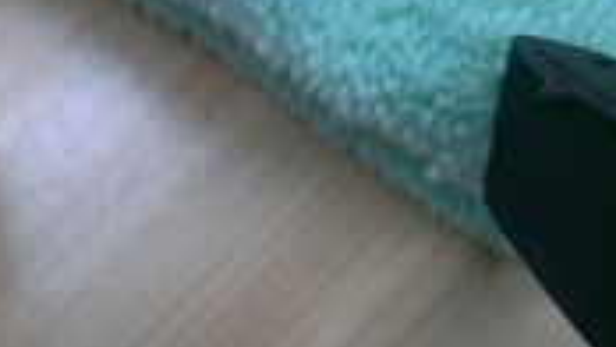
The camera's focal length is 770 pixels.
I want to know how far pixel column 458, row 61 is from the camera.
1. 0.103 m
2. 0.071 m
1
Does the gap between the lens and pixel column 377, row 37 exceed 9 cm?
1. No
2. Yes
2
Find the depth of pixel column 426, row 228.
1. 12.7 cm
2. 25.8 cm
1
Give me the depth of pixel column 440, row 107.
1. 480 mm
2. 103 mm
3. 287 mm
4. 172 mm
2
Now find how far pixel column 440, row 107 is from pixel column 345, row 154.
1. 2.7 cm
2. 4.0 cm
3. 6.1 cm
1
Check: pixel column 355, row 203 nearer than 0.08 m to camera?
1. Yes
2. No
2
